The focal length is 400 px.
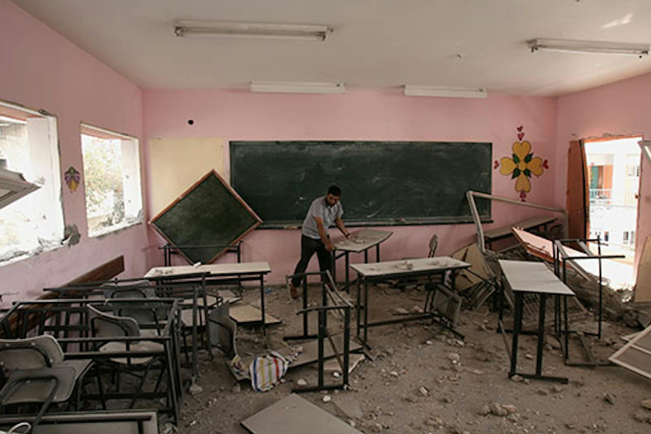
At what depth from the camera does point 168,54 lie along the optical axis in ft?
12.2

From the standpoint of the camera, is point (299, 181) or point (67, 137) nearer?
point (67, 137)

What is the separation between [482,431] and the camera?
237 cm

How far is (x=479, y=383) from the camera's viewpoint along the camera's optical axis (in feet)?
9.58

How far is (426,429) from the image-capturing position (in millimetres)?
2407

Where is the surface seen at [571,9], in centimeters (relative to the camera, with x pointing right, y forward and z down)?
(172, 273, -145)

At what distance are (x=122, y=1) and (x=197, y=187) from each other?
9.33ft

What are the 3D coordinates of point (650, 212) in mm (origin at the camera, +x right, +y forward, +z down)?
(3730, 4466, -48)

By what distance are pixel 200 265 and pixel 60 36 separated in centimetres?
227

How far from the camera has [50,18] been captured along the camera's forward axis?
2852mm

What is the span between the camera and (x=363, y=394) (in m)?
2.80

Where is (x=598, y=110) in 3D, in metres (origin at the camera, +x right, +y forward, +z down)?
(3.61, 5.17, -1.41)

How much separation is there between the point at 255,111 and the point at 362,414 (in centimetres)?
399

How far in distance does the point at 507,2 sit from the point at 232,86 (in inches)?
134

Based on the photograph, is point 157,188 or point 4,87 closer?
point 4,87

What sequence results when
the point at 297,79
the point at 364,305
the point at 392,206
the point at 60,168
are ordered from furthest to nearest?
the point at 392,206 > the point at 297,79 > the point at 364,305 > the point at 60,168

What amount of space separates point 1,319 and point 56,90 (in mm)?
1788

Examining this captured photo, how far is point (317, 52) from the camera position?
12.2 feet

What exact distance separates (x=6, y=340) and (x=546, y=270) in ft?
12.1

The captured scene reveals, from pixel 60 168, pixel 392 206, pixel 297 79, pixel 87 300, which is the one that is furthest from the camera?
pixel 392 206

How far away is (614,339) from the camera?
3.61 m

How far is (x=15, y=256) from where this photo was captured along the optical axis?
105 inches

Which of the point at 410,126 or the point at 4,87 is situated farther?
the point at 410,126
